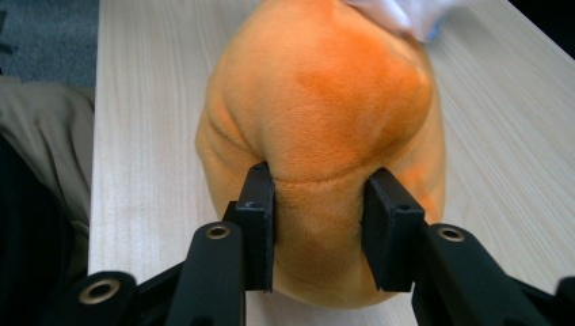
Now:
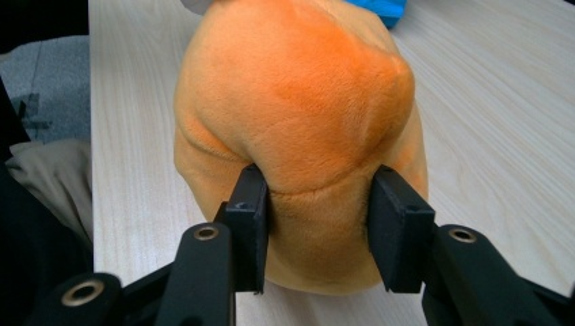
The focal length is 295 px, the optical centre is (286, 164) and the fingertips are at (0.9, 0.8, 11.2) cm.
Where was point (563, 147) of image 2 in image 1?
[555, 203]
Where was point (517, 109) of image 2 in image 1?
[521, 157]
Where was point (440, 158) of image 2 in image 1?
[450, 192]
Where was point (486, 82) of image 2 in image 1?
[498, 124]
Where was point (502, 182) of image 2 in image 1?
[501, 228]
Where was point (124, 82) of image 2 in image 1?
[137, 39]
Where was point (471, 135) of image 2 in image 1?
[479, 175]
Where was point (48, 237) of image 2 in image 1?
[22, 193]
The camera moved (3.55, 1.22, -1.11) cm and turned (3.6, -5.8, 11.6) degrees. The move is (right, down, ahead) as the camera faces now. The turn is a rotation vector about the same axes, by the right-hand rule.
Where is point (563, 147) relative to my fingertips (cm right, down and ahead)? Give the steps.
In image 1: (555, 203)
Lens distortion: small
With the camera's turn undone = (555, 203) rotated by (-3.6, 5.8, -11.6) degrees = (622, 163)
Parallax in x = 622 - 563 = 59 px
Pixels from centre = 622 - 286 = 336 px
Depth = (focal length * move right - pixels from centre * move ahead) / parallax = (295 * 3.55 - 336 * (-1.11)) / 59 = (1047.25 - (-372.96)) / 59 = 1420.21 / 59 = 24.1 cm
Right of the camera ≈ 22.8 cm
Down from the camera ≈ -1.4 cm
From the fingertips = (right, down, depth) - fingertips = (22.8, -1.4, 24.1) - (0.9, 0.8, 11.2) = (21.9, -2.2, 12.9) cm
Between the fingers? no
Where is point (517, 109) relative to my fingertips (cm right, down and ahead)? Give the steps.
In image 1: (521, 157)
Lens distortion: small
With the camera's turn undone = (521, 157) rotated by (-3.6, 5.8, -11.6) degrees = (568, 121)
Parallax in x = 568 - 517 = 51 px
Pixels from centre = 568 - 286 = 282 px
Depth = (focal length * move right - pixels from centre * move ahead) / parallax = (295 * 3.55 - 282 * (-1.11)) / 51 = (1047.25 - (-313.02)) / 51 = 1360.27 / 51 = 26.7 cm
Right of the camera ≈ 21.1 cm
Down from the camera ≈ -5.0 cm
From the fingertips = (right, down, depth) - fingertips = (21.1, -5.0, 26.7) - (0.9, 0.8, 11.2) = (20.2, -5.8, 15.5) cm
Between the fingers? no
